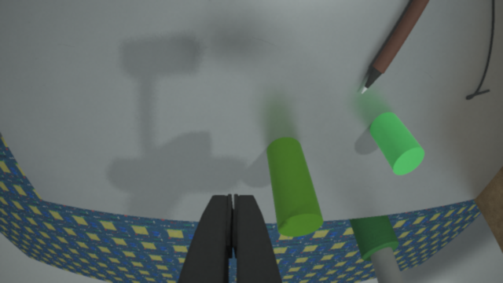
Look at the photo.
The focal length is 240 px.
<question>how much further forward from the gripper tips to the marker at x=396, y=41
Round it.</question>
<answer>4 in</answer>
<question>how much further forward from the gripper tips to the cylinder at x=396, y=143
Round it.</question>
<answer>3 in</answer>
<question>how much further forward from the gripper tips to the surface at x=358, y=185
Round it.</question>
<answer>4 in</answer>
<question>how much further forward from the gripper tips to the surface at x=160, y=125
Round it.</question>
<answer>4 in</answer>
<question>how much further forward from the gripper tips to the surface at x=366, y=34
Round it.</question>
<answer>4 in</answer>
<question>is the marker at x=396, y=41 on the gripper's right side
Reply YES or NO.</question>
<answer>YES</answer>
